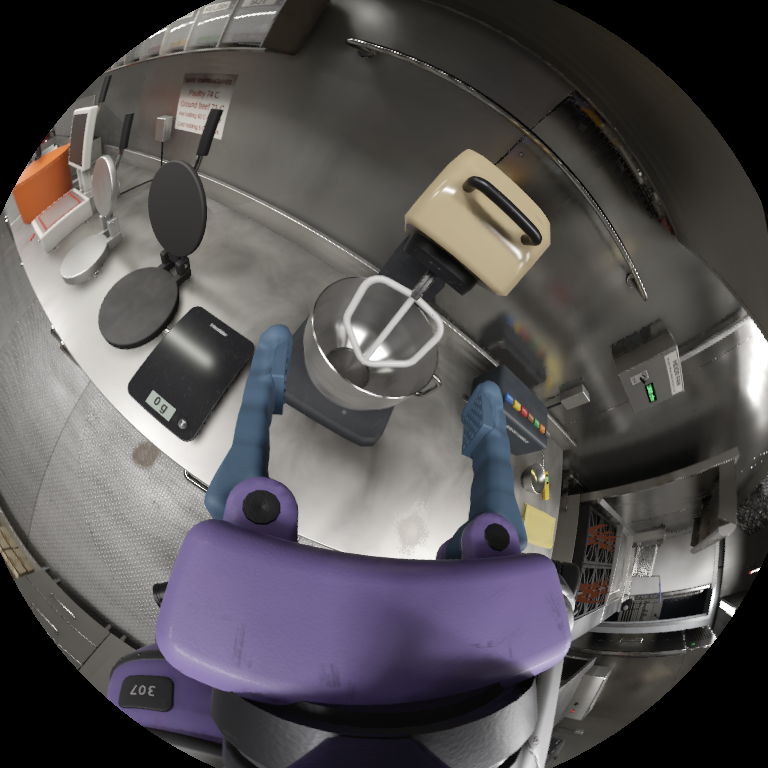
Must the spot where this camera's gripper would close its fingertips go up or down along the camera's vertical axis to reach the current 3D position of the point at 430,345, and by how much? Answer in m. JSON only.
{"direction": "up", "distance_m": 0.042}

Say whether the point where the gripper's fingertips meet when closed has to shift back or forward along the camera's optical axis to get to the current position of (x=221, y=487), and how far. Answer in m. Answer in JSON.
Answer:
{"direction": "back", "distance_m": 0.085}

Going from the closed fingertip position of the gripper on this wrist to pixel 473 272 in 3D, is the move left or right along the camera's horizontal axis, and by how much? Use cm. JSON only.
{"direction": "right", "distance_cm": 8.0}

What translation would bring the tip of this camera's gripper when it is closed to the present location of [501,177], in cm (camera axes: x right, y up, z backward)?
(11.1, 19.0, -2.8)

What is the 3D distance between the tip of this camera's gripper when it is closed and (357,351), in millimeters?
187

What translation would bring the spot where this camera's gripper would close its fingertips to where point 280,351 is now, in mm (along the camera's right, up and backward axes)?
(-46, 9, 31)

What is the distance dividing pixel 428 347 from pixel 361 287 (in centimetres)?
10.8

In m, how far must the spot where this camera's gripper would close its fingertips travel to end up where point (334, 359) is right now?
0.341

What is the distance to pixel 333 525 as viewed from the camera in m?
0.391

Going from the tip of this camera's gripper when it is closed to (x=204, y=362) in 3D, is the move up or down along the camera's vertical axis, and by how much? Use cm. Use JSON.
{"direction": "up", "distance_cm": 3.2}

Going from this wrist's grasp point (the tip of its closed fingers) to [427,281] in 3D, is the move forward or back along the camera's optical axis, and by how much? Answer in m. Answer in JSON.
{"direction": "forward", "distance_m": 0.126}

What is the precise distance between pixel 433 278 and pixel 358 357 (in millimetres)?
135

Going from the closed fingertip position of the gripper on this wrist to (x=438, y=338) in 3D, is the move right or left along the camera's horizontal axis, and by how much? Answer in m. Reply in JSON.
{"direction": "right", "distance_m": 0.066}

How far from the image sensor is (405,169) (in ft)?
1.205

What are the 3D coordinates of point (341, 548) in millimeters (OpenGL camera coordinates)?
(-76, -293, -380)

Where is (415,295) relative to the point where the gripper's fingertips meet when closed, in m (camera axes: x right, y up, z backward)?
(0.035, 0.094, -0.136)

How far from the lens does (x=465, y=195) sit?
0.162m

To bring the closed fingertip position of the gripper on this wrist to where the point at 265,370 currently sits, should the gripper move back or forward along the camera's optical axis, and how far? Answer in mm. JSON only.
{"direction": "back", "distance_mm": 43}

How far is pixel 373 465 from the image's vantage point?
472mm
